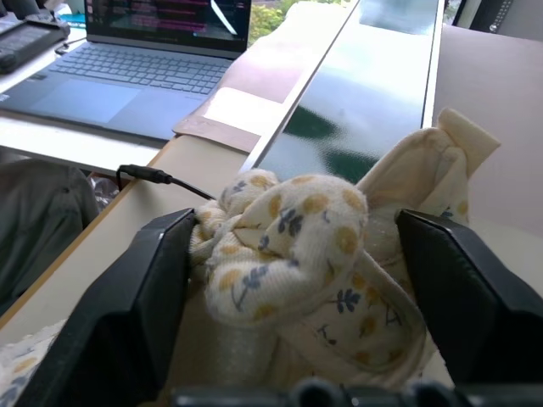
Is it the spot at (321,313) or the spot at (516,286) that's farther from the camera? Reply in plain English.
I think the spot at (321,313).
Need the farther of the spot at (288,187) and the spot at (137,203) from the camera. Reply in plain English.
It's the spot at (137,203).
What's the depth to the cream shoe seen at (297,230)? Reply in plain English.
It's roughly 74 millimetres from the lens.
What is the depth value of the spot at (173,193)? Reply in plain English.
Close to 249 millimetres.
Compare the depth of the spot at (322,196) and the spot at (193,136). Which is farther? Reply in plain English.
The spot at (193,136) is farther.
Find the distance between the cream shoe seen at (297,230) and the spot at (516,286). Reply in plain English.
Close to 44 millimetres.
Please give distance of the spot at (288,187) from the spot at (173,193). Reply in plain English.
The distance is about 183 millimetres.
